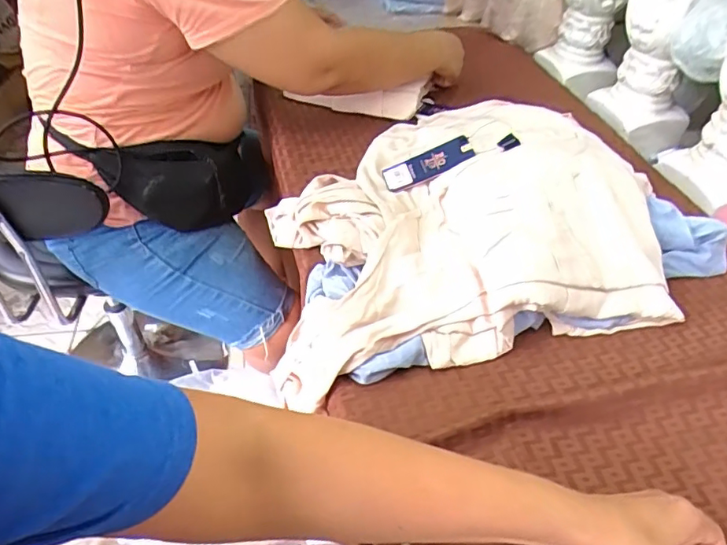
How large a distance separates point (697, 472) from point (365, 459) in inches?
13.01

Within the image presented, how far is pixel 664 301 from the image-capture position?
22.67 inches

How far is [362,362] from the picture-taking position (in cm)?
52.1

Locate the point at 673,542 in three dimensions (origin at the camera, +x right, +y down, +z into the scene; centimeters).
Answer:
(20.8, 18.1, 36.2)

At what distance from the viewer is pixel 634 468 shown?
18.77 inches

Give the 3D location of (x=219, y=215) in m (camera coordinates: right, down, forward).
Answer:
(-0.229, -0.091, 0.848)

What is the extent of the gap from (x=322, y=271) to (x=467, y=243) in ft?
0.551

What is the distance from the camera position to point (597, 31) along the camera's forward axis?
1028 mm

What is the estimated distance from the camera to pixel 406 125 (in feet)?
2.650

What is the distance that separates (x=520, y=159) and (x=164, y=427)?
0.537 m

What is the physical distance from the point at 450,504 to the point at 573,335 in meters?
0.304

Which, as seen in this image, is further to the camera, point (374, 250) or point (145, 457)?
point (374, 250)

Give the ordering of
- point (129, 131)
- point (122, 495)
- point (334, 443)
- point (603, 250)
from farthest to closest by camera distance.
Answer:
1. point (129, 131)
2. point (603, 250)
3. point (334, 443)
4. point (122, 495)

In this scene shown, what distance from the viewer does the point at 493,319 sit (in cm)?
55.0

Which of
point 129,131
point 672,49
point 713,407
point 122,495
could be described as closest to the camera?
point 122,495

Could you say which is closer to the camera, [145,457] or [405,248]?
[145,457]

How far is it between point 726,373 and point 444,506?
355 millimetres

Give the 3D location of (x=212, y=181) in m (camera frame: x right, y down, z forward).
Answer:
(-0.226, -0.136, 0.798)

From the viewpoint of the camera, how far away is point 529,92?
105.5 cm

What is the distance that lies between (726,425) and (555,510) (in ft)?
0.879

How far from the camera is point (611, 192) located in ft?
2.005

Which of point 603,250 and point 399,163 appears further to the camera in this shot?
point 399,163

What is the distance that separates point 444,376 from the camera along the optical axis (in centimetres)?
53.7
